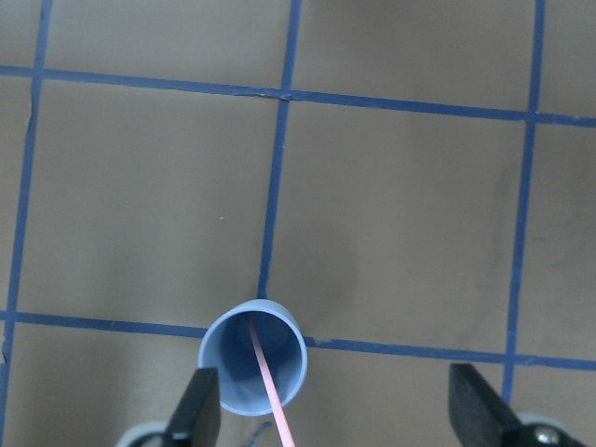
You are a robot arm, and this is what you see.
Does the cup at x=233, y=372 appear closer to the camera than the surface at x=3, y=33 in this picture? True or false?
True

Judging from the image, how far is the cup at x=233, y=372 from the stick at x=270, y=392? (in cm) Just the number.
5.6

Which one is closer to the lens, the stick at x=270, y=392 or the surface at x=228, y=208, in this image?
stick at x=270, y=392

